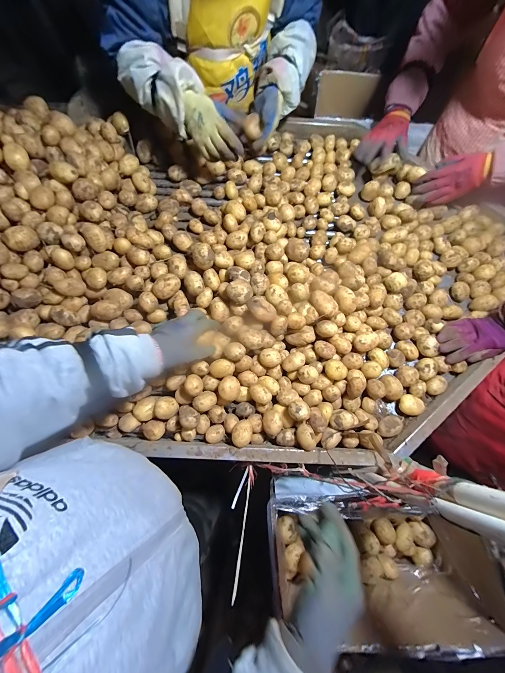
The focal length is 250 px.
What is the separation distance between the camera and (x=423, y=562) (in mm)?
605

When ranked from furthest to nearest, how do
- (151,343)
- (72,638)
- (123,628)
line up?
(151,343) > (123,628) > (72,638)

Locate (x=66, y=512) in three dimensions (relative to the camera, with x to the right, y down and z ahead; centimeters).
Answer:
(-15.9, 15.1, 21.5)

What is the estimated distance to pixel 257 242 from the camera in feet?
2.17

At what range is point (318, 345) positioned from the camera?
56.9 cm

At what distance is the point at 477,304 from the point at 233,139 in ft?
2.44

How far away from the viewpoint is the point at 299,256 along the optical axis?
0.63m

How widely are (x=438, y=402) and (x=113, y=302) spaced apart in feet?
2.58

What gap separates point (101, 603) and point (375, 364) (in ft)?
1.89

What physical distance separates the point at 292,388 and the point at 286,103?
774mm

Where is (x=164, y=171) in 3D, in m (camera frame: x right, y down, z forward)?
(-0.277, -0.524, 0.792)

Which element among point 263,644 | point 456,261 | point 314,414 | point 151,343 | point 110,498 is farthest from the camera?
point 456,261

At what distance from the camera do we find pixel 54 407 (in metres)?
0.33

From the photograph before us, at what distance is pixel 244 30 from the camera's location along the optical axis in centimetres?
60.6

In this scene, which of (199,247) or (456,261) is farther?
(456,261)

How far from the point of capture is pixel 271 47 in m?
0.69

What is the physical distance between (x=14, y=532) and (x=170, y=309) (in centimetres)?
49.4

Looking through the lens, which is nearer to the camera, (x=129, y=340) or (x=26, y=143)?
(x=129, y=340)

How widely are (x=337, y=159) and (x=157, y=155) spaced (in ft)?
1.82

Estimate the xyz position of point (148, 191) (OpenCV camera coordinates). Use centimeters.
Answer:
(-29.3, -41.0, 70.7)

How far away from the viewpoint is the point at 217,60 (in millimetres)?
644

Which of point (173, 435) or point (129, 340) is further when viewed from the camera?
point (173, 435)

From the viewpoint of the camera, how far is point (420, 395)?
22.58 inches
